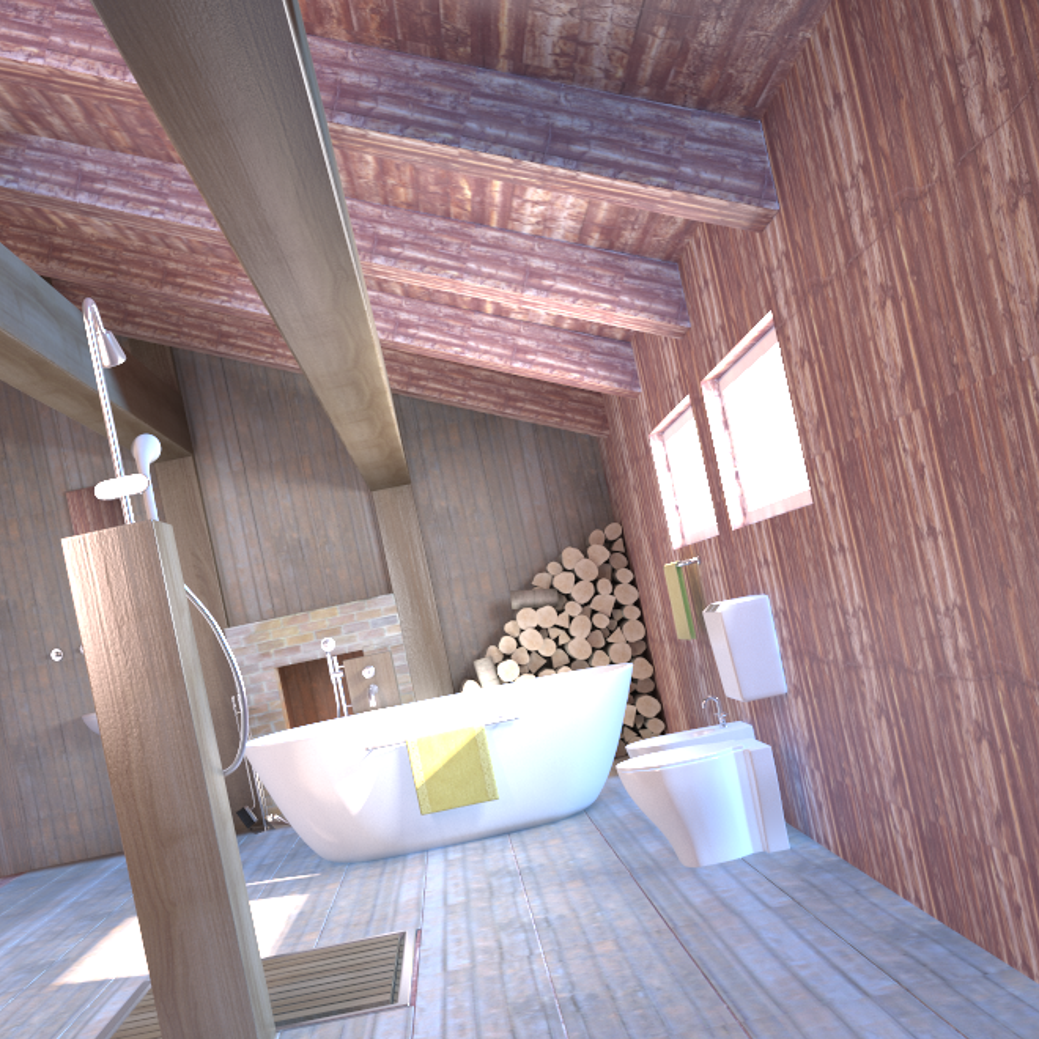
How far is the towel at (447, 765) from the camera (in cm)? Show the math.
Endpoints: (413, 778), (491, 762)
Real size ≈ 36.8 cm
Size in pixels = √((491 − 413)² + (778 − 762)²) = 80 px
Focal length ≈ 1400 px
Depth = focal length × real size ÷ size in pixels = 1400 × 36.8 ÷ 80 = 644.0 cm
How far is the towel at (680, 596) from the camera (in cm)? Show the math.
Endpoints: (675, 561), (686, 640)
Real size ≈ 36.7 cm
Size in pixels = √((686 − 675)² + (640 − 561)²) = 80 px
Depth = focal length × real size ÷ size in pixels = 1400 × 36.7 ÷ 80 = 642.3 cm
